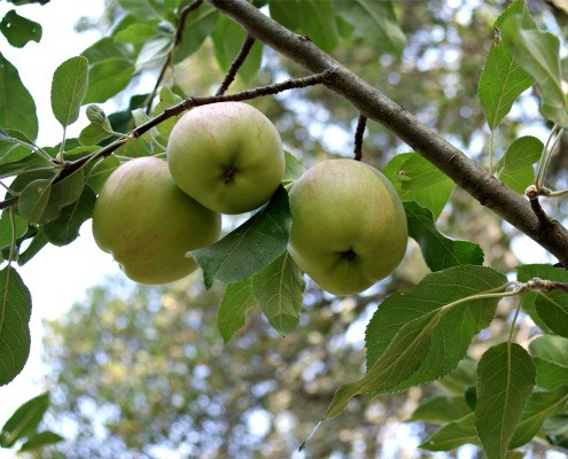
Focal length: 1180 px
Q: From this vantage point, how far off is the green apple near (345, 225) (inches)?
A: 23.9 in.
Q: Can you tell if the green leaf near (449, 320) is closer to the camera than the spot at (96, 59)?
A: Yes.
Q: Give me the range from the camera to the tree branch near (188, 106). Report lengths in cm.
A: 62.5 cm.
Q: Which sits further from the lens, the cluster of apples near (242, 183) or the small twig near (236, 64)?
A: The small twig.
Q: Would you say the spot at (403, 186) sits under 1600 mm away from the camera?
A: Yes.
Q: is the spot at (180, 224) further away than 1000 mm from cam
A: No.
